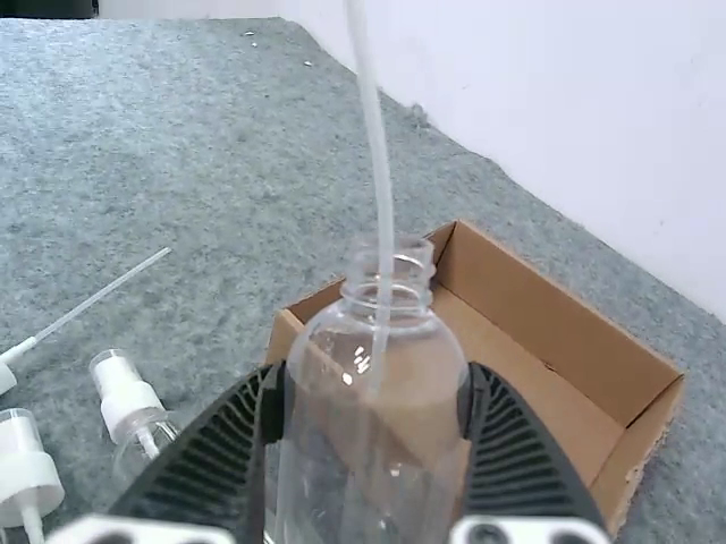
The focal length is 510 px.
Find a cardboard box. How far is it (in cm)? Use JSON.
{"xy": [604, 391], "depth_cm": 28.8}
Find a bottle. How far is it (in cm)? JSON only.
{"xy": [374, 453], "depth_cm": 11.5}
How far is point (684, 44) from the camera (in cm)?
35.5
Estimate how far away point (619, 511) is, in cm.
19.0
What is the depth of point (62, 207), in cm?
29.9
